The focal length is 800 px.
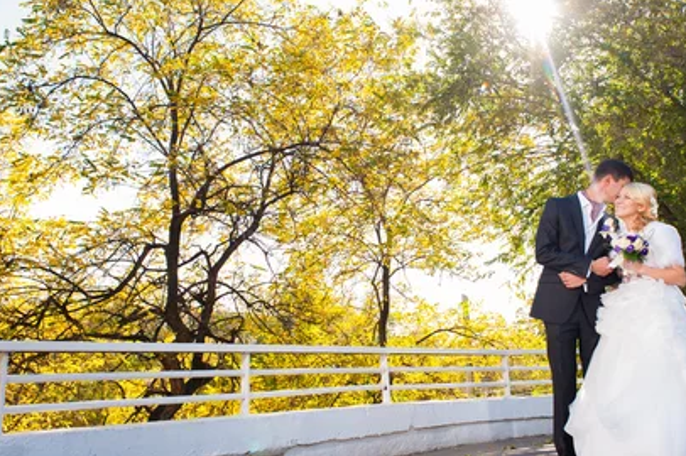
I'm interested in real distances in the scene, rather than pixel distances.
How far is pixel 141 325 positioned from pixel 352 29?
26.6ft

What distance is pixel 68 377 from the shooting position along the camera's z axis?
5562 mm

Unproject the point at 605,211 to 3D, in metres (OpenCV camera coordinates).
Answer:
(2.04, -0.12, 6.10)

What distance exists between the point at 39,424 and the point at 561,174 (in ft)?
50.5

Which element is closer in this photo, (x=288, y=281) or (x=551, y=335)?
(x=551, y=335)

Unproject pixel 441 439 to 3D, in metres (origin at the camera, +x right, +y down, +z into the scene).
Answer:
(1.22, 2.61, 9.79)

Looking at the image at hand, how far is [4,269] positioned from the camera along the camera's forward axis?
50.6ft

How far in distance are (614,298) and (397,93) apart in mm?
13873

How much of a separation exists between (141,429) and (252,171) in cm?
1232

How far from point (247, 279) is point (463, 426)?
8560 millimetres

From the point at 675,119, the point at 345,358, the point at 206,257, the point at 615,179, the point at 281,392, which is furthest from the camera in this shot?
the point at 345,358

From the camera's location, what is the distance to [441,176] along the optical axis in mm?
22177

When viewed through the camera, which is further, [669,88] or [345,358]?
[345,358]

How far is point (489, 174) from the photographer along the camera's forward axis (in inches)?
793

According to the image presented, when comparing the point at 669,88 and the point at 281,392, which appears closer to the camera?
the point at 281,392

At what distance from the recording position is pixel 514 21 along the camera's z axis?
1871 cm

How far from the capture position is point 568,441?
5.88 meters

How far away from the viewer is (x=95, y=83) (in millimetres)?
16342

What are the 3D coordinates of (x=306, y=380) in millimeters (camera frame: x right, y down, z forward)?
(-1294, 5499, 28902)

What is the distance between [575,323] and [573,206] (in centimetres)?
90

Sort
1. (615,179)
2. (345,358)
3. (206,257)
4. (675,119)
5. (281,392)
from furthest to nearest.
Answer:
(345,358) → (206,257) → (675,119) → (281,392) → (615,179)

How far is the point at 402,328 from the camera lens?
111 feet

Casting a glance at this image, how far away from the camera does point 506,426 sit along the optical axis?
11159 mm
